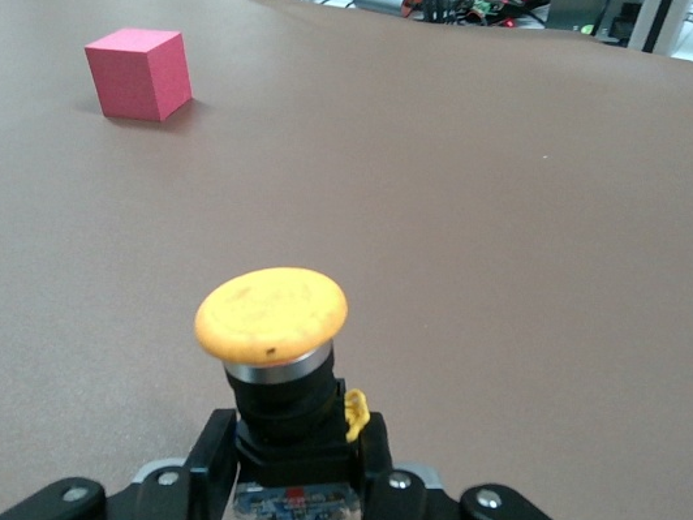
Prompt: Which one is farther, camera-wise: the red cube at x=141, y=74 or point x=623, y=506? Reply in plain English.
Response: The red cube at x=141, y=74.

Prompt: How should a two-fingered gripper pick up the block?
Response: Close the fingers gently on two opposite sides of the block, then lift it straight up.

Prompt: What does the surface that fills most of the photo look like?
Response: A plain, smooth, greyish-brown surface

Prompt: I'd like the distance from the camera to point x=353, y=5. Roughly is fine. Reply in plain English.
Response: Maybe 81 cm.

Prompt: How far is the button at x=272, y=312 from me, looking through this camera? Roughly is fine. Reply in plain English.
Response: 12 cm, roughly.

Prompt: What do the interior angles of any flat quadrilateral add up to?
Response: They add up to 360 degrees.

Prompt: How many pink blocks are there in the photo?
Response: There is one pink block.

